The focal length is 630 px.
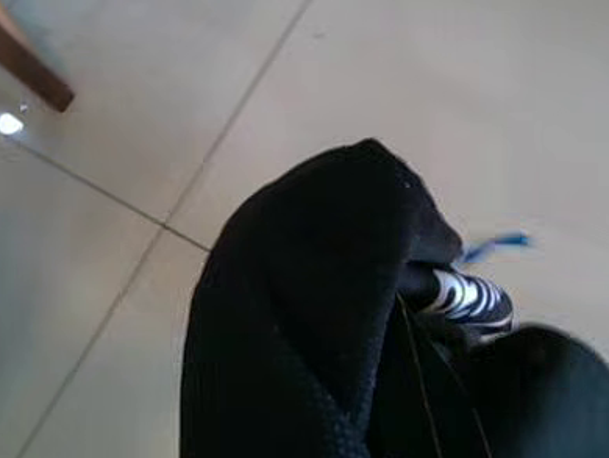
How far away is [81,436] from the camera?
84.3 cm

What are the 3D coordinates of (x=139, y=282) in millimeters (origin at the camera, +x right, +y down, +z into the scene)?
(-232, 74, 889)

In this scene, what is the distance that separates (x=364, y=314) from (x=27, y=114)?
1122mm

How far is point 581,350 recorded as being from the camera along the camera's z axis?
4.66 inches

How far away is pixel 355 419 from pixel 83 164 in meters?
0.993

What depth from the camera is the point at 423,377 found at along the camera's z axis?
0.270 ft

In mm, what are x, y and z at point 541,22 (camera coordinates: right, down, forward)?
(320, -280, 853)

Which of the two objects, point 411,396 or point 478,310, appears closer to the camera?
point 411,396

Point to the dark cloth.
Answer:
(302, 360)

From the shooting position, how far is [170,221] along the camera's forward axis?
2.979 feet

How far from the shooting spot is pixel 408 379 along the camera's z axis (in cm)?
8.1

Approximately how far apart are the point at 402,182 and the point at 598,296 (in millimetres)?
692

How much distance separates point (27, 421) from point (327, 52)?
26.58 inches

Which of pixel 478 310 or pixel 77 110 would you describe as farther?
pixel 77 110

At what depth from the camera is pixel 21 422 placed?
87.3 cm

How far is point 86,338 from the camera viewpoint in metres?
0.884

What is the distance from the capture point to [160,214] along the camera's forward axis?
91.7cm
